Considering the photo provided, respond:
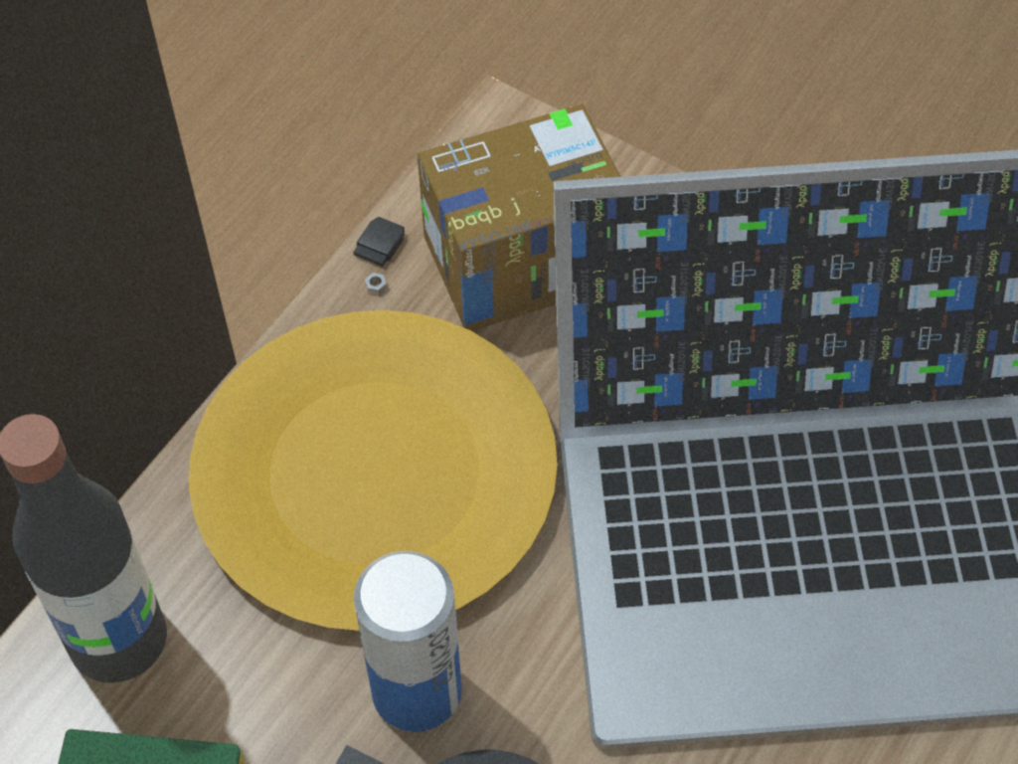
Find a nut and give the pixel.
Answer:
(376, 279)

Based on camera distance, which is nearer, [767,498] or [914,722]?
[914,722]

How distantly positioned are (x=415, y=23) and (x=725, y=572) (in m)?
1.580

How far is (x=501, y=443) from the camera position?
1.176 metres

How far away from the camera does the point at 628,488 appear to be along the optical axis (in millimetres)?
1155

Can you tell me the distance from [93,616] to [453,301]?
13.37 inches

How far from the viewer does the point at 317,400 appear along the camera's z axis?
1.202 meters

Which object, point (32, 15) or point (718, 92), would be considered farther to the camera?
point (718, 92)

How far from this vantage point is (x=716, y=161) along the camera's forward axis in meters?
2.422

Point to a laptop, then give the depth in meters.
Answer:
(791, 446), 1.169 meters

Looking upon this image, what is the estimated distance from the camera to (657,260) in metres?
1.092

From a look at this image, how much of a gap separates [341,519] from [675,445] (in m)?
0.214

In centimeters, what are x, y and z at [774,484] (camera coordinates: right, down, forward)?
(16.5, 6.4, 115.5)

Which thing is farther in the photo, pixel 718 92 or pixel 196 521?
pixel 718 92

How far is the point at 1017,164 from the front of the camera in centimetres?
106.7

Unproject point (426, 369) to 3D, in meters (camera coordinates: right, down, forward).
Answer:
(-0.053, -0.008, 1.208)

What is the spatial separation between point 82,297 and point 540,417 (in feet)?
2.242

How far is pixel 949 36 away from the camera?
253.4cm

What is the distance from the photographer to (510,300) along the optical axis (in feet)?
4.003
